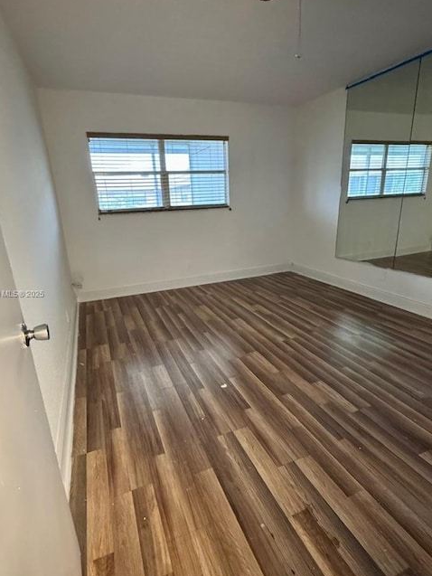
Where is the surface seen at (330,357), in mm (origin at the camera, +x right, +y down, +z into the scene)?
(947, 583, 2468)

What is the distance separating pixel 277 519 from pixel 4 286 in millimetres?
1342

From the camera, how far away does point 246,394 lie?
2.02 m

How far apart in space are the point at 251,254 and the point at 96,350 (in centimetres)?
305

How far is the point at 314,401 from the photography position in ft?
6.35

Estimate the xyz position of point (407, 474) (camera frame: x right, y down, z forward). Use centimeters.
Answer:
(92, 90, 142)

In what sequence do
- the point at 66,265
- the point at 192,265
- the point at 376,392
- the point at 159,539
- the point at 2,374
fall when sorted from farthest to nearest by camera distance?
the point at 192,265 → the point at 66,265 → the point at 376,392 → the point at 159,539 → the point at 2,374

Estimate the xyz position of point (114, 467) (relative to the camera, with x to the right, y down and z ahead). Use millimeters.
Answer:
(-516, 915, 1493)

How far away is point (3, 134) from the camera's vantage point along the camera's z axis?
4.90ft

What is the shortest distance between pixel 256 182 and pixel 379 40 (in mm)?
2229

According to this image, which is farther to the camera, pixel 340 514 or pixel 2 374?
pixel 340 514

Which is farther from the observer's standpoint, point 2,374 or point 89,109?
point 89,109

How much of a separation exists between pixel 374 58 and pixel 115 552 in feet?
14.4

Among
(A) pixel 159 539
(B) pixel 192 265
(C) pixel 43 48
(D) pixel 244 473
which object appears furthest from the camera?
(B) pixel 192 265

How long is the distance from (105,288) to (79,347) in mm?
1557

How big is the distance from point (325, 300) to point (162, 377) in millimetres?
2452

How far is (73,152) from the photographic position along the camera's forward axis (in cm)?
371

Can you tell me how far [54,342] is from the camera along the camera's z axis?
6.02 feet

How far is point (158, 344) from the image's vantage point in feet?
9.18

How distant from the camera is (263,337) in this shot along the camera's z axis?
9.38 ft

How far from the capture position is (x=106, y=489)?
138cm

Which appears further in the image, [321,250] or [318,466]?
[321,250]

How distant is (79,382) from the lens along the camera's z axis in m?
2.20
